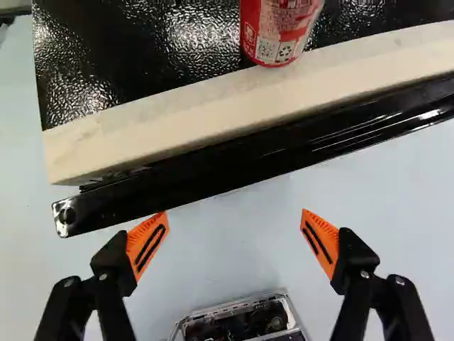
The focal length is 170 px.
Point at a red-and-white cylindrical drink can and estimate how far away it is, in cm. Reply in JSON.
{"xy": [278, 32], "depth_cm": 11.6}
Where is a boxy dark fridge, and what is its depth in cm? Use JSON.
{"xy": [135, 53], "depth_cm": 16.1}
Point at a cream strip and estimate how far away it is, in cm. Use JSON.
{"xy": [213, 106], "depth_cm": 14.9}
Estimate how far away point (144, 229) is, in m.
0.14
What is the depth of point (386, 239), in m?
0.91
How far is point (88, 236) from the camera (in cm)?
93.0
